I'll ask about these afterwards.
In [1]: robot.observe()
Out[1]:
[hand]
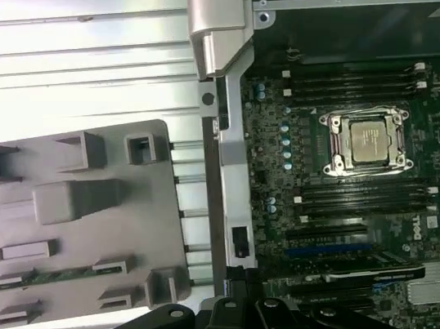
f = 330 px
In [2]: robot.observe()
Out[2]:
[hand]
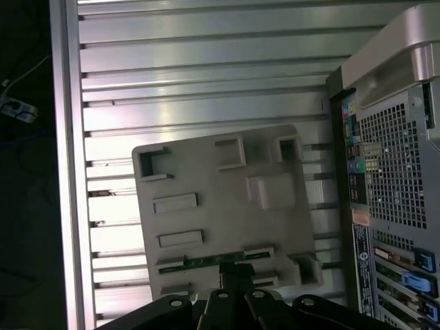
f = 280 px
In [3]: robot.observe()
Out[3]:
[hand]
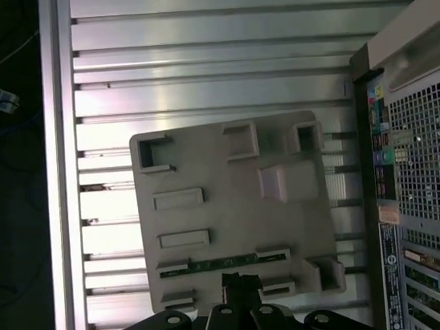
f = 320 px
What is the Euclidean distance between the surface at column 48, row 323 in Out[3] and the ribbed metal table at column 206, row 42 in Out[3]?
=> roughly 47.4 inches
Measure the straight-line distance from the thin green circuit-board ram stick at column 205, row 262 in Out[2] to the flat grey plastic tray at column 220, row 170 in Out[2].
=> roughly 4.6 inches
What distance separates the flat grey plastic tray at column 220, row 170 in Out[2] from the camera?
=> roughly 14.3 inches
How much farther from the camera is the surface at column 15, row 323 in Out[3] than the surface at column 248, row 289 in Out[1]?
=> 38.8 inches
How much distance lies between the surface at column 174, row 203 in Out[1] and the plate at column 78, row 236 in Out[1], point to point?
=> roughly 4.4 inches
